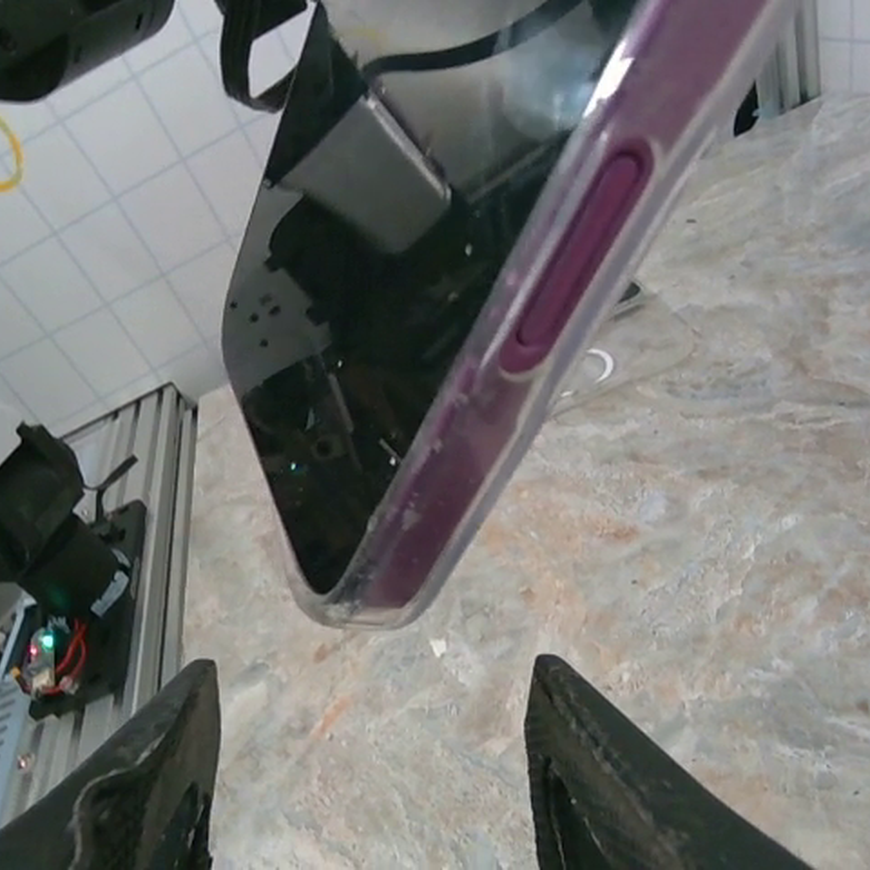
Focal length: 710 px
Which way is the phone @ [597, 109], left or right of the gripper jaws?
Right
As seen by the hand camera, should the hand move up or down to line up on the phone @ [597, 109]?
Up
